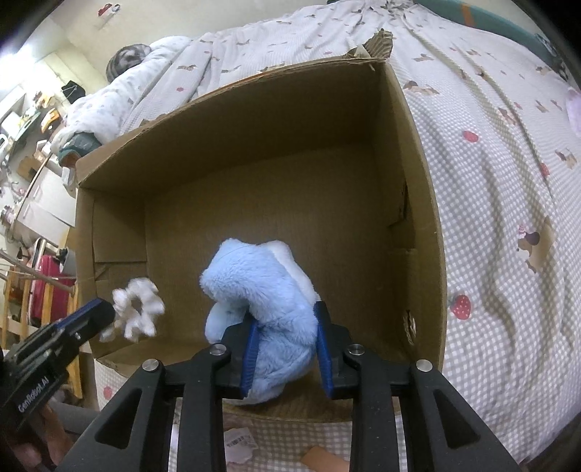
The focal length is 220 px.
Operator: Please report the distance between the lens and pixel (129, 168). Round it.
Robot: 15 cm
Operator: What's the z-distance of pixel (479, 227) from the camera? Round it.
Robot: 16 cm
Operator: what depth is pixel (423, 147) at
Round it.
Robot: 20 cm
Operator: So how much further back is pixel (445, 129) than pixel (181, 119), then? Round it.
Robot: 8 cm
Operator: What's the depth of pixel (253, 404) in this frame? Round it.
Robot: 11 cm
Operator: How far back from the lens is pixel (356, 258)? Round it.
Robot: 18 cm
